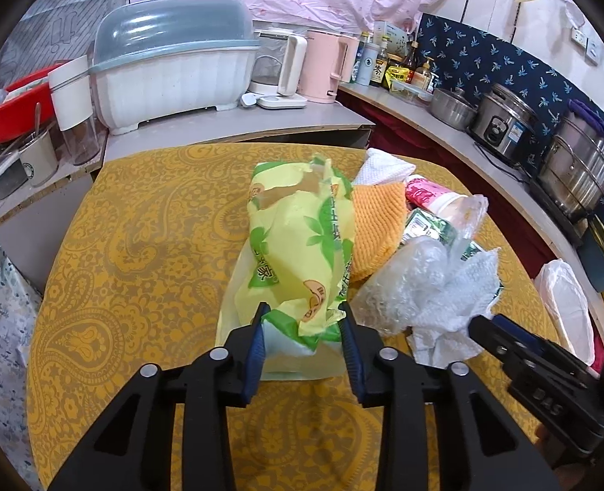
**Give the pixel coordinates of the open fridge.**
The camera can't see the open fridge from here.

**How far is the point at [192, 275] from where the picture was taken? No need to be exact.**
Relative to the camera, the point at [192, 275] sits at a depth of 19 centimetres.

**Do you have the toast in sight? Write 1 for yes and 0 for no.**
0

**What is the distance between the camera and the pink kettle? No need to be exact.**
Looking through the camera, the pink kettle is about 58 centimetres away.

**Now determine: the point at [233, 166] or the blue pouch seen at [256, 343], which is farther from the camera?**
I don't see the blue pouch anywhere in the frame.

**How far back from the lens is the point at [413, 300]? No need to be exact.**
The point at [413, 300] has a depth from the camera of 16 centimetres.

**Work out how much farther the point at [304, 158] lies from the camera than the yellow paisley desk seen at [137, 241] does. No need to be exact.**
With the yellow paisley desk seen at [137, 241] set to zero depth, the point at [304, 158] sits at 14 centimetres.

